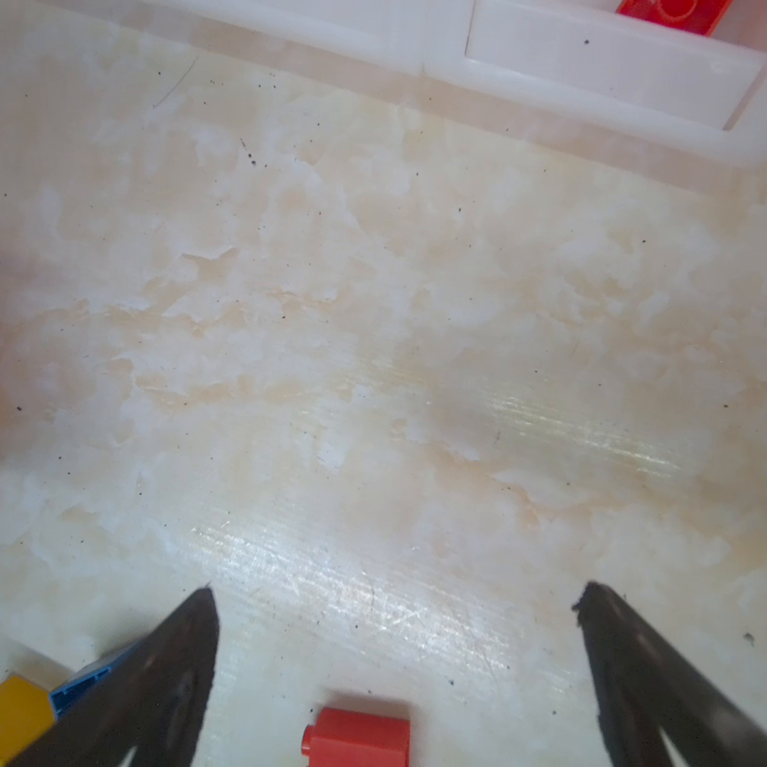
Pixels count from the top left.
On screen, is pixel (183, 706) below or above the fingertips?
below
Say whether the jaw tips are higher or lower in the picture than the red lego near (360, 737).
higher
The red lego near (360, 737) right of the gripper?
no
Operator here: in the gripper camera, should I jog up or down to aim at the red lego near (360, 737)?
down
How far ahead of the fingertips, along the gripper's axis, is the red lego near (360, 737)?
0.029 m
